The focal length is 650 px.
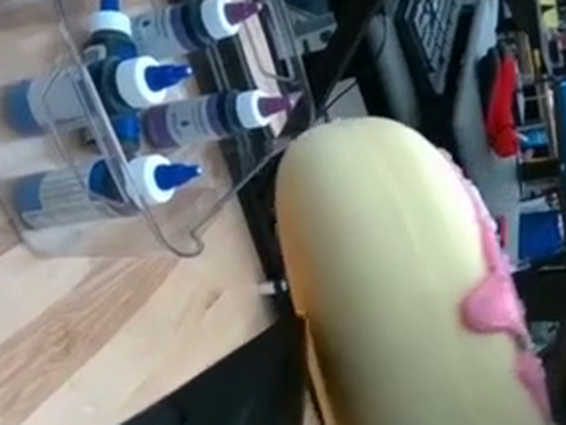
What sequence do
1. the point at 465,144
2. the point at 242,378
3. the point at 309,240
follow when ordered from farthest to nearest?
the point at 465,144, the point at 309,240, the point at 242,378

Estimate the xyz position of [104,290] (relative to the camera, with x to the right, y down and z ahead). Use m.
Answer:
(-0.123, 0.055, 0.472)

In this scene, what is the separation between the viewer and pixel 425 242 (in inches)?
3.69

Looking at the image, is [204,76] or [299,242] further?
[204,76]

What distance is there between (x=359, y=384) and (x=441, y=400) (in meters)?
0.012

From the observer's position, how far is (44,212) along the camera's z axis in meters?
0.396

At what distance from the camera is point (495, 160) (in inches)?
47.99

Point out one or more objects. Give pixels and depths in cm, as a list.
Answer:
- donut (403, 342): 9.1 cm

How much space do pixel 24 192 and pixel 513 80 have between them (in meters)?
1.009

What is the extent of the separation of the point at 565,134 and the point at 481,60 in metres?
0.259

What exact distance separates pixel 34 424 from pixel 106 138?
7.24 inches

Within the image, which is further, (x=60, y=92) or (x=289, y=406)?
(x=60, y=92)

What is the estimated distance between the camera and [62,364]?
1.409 feet

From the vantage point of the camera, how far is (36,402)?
409 millimetres

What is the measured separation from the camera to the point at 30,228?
1.346 ft

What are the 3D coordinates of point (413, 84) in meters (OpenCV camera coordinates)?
(0.211, -0.204, 1.023)

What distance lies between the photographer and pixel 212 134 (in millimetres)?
515

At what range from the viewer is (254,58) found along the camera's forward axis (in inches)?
21.53
